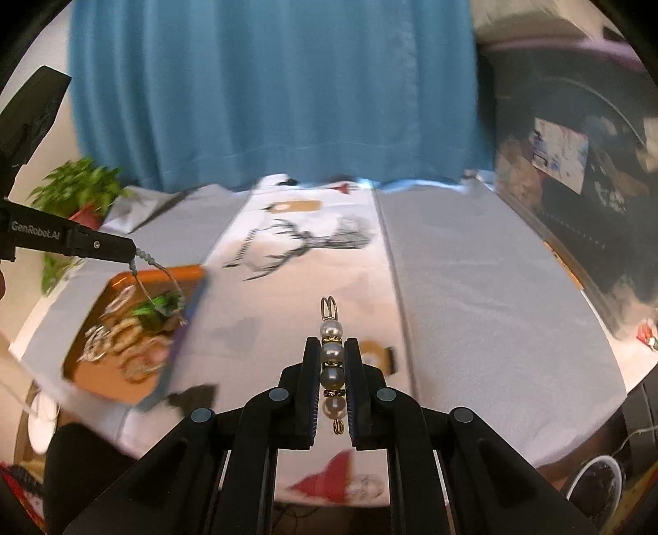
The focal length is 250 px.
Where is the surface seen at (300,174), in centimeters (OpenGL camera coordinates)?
(-7.6, 26.7, -61.1)

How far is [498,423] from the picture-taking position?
17.5 cm

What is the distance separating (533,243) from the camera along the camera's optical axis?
0.382 m

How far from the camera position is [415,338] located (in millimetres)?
267

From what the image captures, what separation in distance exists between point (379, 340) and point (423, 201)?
39.3cm

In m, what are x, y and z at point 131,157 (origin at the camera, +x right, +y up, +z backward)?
(-0.608, 0.371, -0.530)

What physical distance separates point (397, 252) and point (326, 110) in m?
0.378

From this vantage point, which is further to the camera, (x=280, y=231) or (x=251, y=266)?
(x=280, y=231)

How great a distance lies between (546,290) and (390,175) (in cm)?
43.6

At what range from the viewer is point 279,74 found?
1.483 feet

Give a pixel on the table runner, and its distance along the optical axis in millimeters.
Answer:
(296,288), 343 millimeters

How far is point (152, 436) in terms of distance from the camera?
180 millimetres

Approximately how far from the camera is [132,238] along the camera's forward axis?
1.751 feet

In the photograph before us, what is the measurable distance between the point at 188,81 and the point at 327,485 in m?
0.870

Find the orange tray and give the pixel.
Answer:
[94, 314]

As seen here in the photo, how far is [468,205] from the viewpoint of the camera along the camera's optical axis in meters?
0.514

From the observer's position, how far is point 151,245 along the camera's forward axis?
0.490 m

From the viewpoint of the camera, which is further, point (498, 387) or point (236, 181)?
point (236, 181)

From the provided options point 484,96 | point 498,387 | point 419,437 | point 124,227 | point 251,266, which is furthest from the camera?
point 124,227

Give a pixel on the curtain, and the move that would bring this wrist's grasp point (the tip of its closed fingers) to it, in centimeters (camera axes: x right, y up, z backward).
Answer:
(267, 90), offset (-16.1, 51.7, -37.5)
